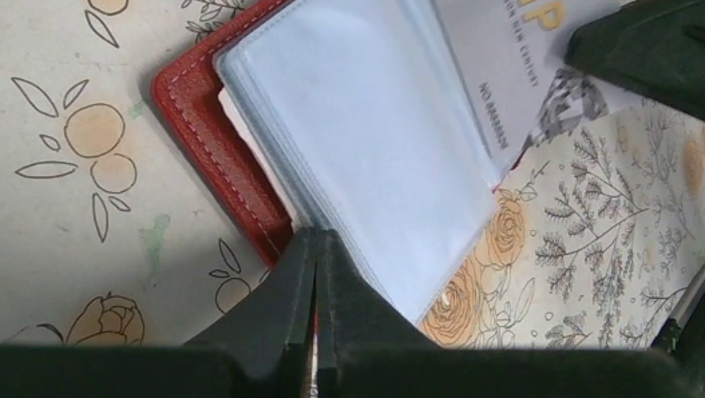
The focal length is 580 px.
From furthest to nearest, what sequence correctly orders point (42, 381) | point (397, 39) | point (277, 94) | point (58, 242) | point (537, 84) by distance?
point (537, 84) → point (397, 39) → point (277, 94) → point (58, 242) → point (42, 381)

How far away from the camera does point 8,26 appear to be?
0.348ft

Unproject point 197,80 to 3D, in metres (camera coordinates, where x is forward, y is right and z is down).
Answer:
(0.128, -0.035, -0.027)

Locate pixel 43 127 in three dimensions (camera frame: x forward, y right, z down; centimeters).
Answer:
(11.1, -6.1, -1.4)

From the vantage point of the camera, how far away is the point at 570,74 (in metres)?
0.194

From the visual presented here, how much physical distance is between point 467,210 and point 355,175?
5.2 cm

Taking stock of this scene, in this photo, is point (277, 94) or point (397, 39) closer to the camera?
point (277, 94)

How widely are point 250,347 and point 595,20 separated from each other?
16.4 cm

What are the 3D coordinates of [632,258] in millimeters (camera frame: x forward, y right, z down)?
(304, 144, 30)

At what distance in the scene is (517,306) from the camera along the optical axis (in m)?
0.228

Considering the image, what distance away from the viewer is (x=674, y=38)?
0.593 feet

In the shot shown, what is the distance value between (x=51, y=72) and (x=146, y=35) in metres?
0.023

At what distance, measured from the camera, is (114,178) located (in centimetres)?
12.0

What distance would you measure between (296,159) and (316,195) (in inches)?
0.42

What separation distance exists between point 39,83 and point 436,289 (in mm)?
121

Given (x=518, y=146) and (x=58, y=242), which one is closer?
(x=58, y=242)

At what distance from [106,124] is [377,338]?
0.076 meters

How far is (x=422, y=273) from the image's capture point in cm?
17.2

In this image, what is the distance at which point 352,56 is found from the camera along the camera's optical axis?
6.04 inches

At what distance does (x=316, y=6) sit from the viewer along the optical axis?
14.5 centimetres

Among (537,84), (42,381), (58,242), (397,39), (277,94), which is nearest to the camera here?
(42,381)

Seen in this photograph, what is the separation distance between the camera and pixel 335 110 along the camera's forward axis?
5.86 inches

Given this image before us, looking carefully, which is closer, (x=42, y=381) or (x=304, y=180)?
(x=42, y=381)
